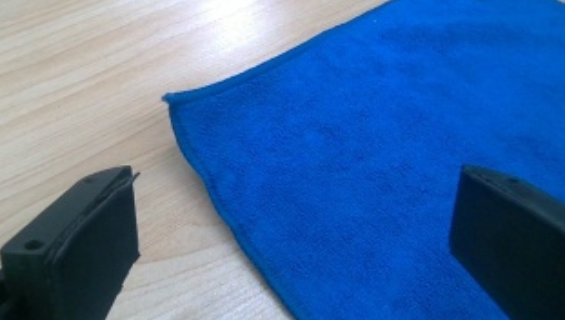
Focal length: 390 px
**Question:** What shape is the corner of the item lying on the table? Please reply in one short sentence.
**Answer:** It comes to a point, with two fairly straight edges meeting there.

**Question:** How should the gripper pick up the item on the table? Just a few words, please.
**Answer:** Pinch it gently by the corner

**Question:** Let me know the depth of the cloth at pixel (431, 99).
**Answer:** 23.2 centimetres, roughly.

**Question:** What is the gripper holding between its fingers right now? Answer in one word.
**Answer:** Nothing

